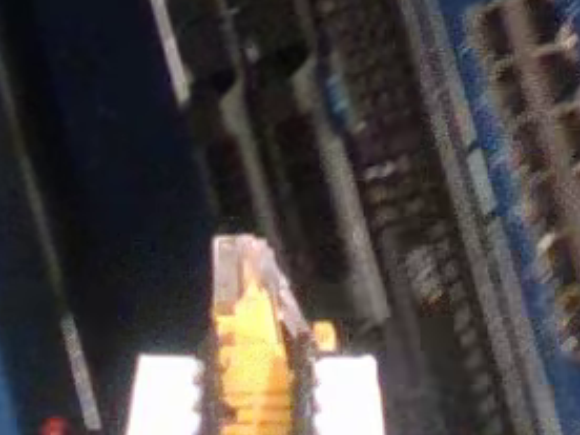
(1) depth of point column 116, row 324
Solution: 48 cm
(2) depth of point column 410, row 373
Solution: 33 cm
(3) depth of point column 13, row 141
Solution: 46 cm
(4) depth of point column 76, row 171
Solution: 48 cm
(5) depth of point column 89, row 70
Solution: 48 cm
(6) depth of point column 97, row 32
Solution: 49 cm
(7) Less than 21 cm from the camera: is that where point column 391, row 85 is?
Solution: No
(8) What's the spatial distance between point column 97, row 32 and point column 391, row 85?
Solution: 20 cm
